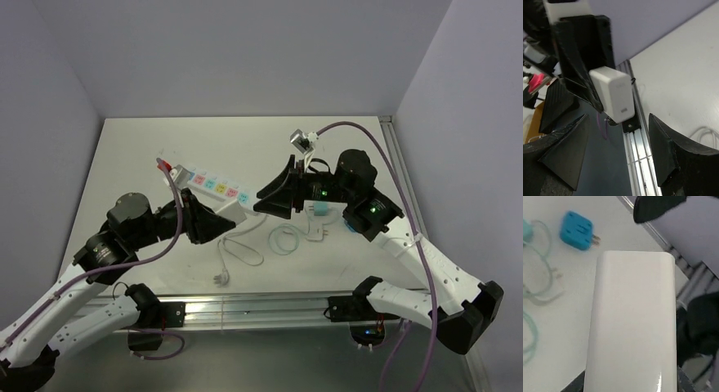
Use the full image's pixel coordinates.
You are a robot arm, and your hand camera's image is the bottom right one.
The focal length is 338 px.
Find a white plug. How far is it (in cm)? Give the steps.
Position in the image: (632, 331)
Opposite edges: (586, 361), (676, 361)
Span in the image = 676 - 586 = 90 px
Physical span ≈ 2.8 cm
Distance from the camera = focal length * physical span / span in the image = 338 * 2.8 / 90 = 10.5 cm
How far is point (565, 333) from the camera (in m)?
0.51
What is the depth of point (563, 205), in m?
0.61
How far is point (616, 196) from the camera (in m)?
0.73
